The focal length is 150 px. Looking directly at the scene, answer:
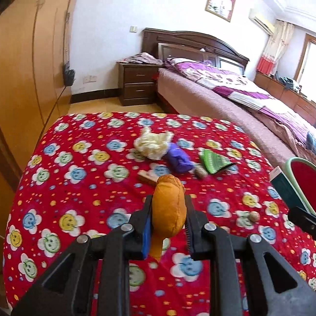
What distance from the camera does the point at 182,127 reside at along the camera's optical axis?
0.37 m

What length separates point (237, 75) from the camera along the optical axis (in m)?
1.89

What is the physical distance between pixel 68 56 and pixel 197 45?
1715 mm

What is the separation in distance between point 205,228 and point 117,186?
0.559 feet

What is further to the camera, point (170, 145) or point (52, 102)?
point (52, 102)

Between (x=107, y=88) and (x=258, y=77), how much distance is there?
3.06m

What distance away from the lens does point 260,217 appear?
0.19m

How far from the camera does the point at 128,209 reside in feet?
0.63

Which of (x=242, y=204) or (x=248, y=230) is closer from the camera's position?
(x=248, y=230)

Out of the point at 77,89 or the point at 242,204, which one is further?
the point at 77,89

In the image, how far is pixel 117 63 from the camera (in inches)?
60.48

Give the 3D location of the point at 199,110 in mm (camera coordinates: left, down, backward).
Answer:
(-307, -350, -1038)

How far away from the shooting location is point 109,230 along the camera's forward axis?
0.547 feet

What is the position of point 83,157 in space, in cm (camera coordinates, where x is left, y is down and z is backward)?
(13.8, 0.0, -25.3)

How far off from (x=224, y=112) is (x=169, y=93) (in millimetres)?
722

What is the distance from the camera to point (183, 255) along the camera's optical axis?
152 mm

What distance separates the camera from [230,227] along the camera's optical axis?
0.18 m
